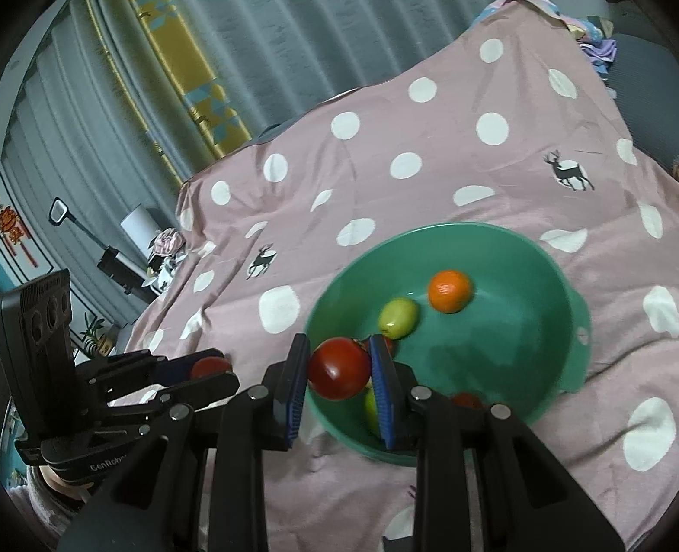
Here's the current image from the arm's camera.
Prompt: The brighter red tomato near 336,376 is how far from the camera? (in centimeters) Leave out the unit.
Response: 10.7

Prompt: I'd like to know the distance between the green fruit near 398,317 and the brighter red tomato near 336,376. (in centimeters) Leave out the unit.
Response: 14.9

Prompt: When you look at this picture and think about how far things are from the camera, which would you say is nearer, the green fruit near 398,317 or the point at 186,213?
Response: green fruit near 398,317

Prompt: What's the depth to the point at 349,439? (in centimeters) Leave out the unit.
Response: 12.9

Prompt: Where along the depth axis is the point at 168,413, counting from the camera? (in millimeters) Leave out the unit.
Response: 62

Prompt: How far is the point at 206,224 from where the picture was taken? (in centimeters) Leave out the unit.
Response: 72.3

